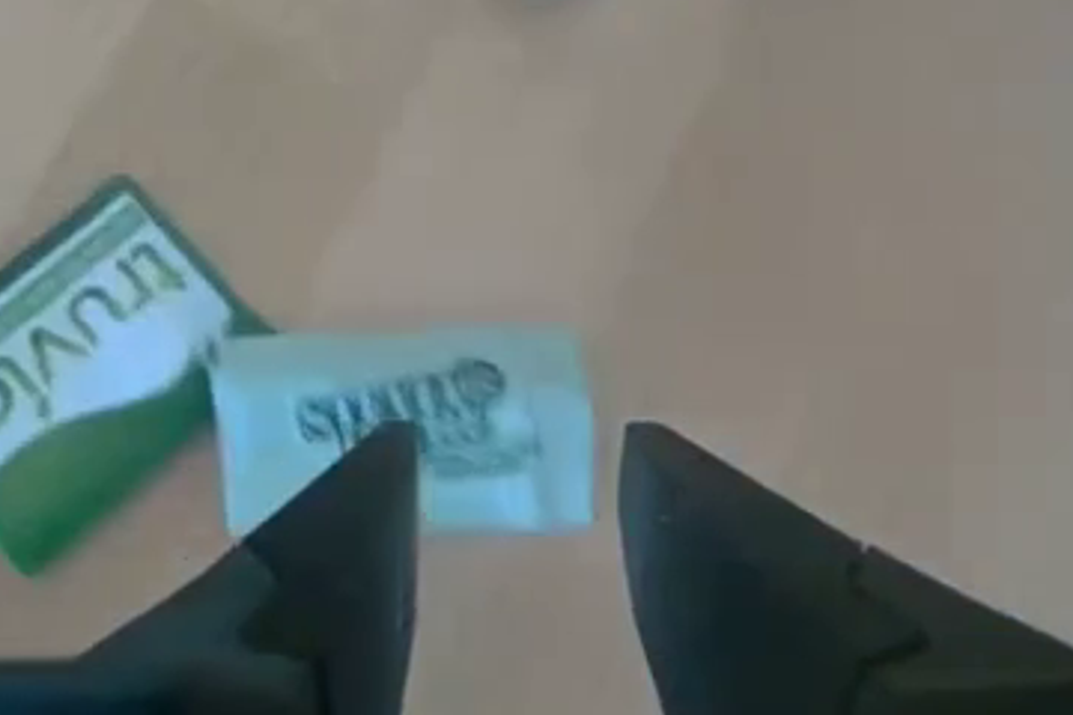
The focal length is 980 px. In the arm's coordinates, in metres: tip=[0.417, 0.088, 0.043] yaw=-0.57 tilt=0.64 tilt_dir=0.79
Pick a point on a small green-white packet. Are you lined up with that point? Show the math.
Small green-white packet: at (40, 394)
Where the gripper would land, going straight down: (448, 526)
Offset right in the image ~ -0.065 m
Offset up in the image ~ 0.019 m
Image right, in the arm's axes = (cos(yaw), sin(yaw)) = (cos(-0.57), sin(-0.57)) = (0.842, -0.540)
Image up, in the arm's axes = (-sin(yaw), cos(yaw)) = (0.540, 0.842)
Move = offset right * image right + offset up * image up = -0.065 * (0.842, -0.540) + 0.019 * (0.540, 0.842) = (-0.044, 0.051) m
New position = tip + move = (0.417, 0.088) + (-0.044, 0.051) = (0.373, 0.139) m
Distance to move = sqrt((-0.044)**2 + 0.051**2) = 0.067 m
Lined up (within 0.02 m)? 0.067 >= 0.02, so no
